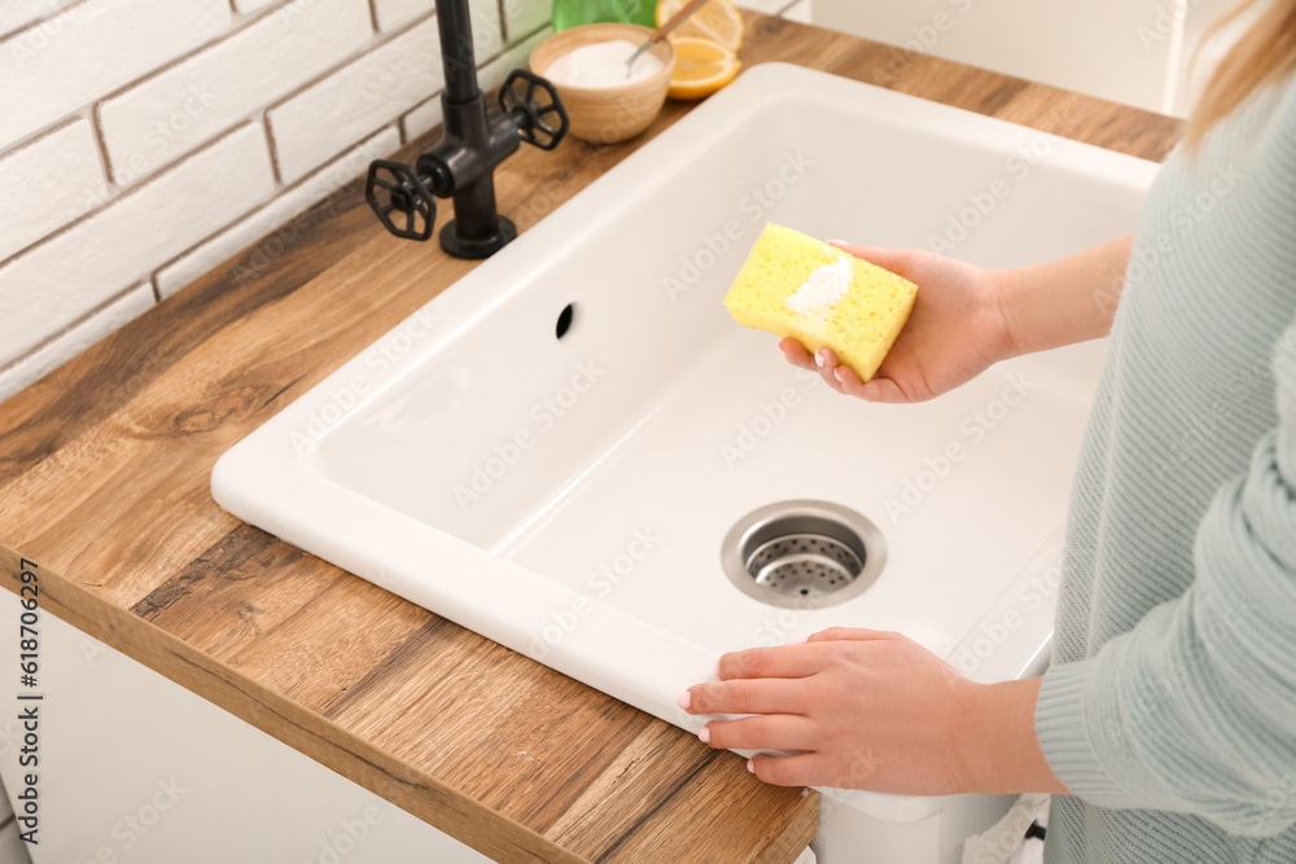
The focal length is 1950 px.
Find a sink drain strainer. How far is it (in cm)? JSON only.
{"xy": [802, 555], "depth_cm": 128.5}
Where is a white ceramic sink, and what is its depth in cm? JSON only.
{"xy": [705, 400], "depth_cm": 139.7}
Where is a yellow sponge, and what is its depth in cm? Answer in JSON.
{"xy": [821, 298], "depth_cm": 117.0}
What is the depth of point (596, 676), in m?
1.002
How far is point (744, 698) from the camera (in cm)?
96.7
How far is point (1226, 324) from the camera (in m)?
0.860
